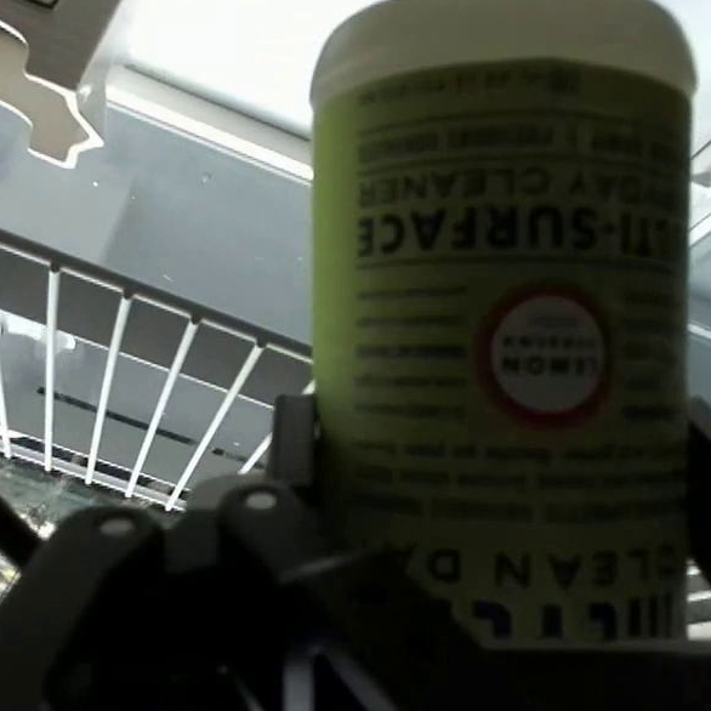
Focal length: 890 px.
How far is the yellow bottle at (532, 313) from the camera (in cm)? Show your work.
Actual size: about 5.9 cm
Opposite edges: (312, 313), (687, 313)
Size in the image = 687 - 312 = 375 px
Depth = focal length * actual size / size in the image = 890 * 5.9 / 375 = 14.0 cm
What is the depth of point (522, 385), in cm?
12.7
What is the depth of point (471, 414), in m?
0.13
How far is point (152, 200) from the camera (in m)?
0.81
